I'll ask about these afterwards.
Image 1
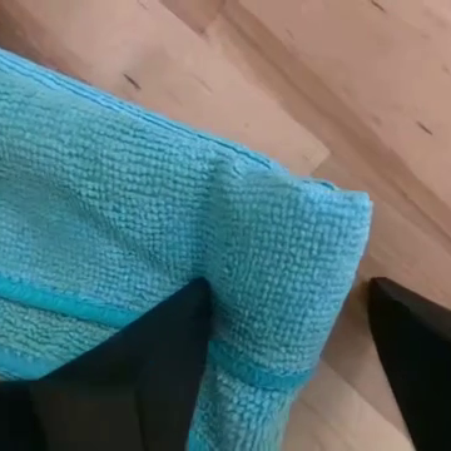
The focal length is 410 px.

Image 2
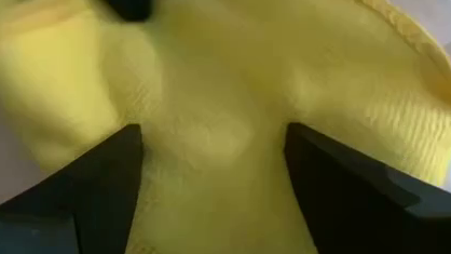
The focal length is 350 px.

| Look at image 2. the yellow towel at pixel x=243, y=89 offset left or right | right by 0.9 cm |
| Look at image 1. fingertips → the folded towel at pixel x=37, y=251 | 7.3 cm |
